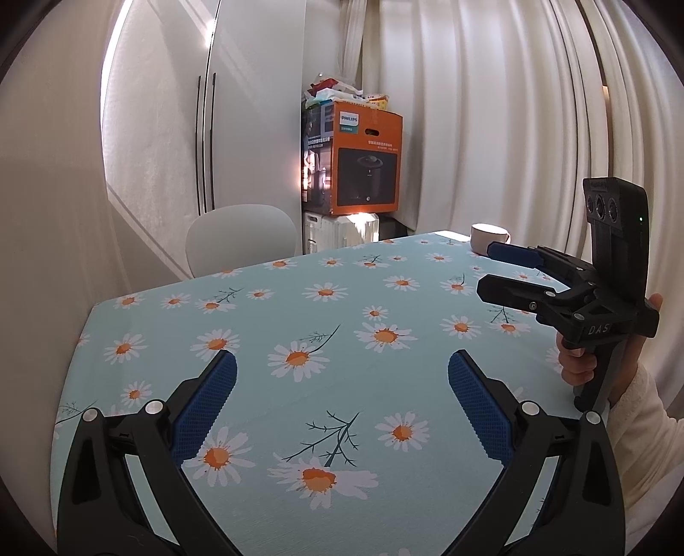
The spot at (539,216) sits 80 centimetres from the camera.
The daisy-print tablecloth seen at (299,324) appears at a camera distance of 32 centimetres.
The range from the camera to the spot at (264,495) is 12 centimetres.
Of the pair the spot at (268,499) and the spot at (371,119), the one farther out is the spot at (371,119).
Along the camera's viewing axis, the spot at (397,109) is 125 centimetres out.
